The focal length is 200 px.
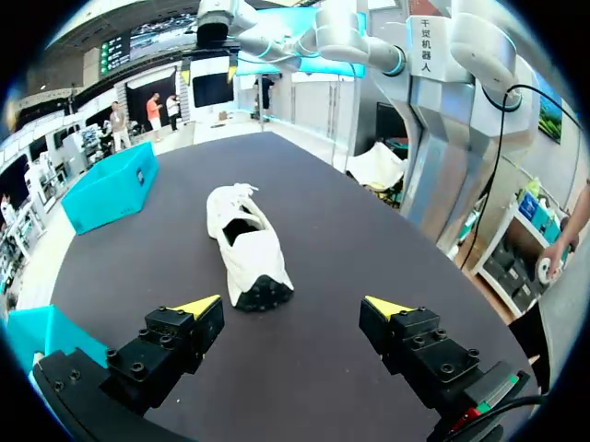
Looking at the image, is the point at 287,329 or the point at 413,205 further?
the point at 413,205

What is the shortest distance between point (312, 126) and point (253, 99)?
9.046ft

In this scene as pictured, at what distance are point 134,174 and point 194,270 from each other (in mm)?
387

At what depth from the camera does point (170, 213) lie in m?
0.432

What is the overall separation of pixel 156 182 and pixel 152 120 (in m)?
5.579

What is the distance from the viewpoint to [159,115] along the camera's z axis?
153.31 inches

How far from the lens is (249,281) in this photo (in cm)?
21.5

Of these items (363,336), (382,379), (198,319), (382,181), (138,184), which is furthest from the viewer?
(382,181)

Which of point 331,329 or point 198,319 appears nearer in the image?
point 198,319

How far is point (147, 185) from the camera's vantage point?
0.525 m

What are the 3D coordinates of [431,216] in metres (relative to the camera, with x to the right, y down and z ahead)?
(0.537, -0.034, 0.617)

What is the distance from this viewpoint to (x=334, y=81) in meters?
2.962

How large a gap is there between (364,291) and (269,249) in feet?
0.571

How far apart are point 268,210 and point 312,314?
0.863 feet

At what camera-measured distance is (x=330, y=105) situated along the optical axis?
3.359m

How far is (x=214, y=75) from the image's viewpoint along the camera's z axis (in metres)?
4.270

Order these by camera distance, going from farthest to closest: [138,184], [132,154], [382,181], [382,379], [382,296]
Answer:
[382,181]
[132,154]
[138,184]
[382,296]
[382,379]

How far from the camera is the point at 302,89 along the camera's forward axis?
147.78 inches

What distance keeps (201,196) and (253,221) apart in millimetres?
304

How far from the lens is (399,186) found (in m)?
1.342

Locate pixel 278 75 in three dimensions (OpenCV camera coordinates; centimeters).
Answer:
(-38.8, -408.3, 416.3)

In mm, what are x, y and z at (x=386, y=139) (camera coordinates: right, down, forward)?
(1013, -933, 1792)
